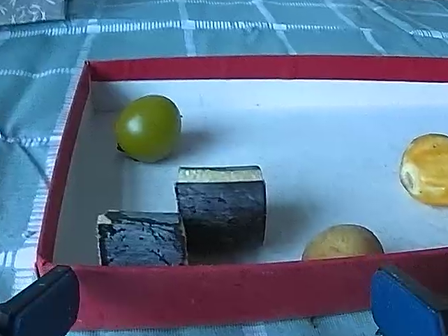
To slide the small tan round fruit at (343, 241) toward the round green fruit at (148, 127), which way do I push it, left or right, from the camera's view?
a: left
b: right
a

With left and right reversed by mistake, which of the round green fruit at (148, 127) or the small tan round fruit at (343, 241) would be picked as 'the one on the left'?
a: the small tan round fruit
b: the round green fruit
a

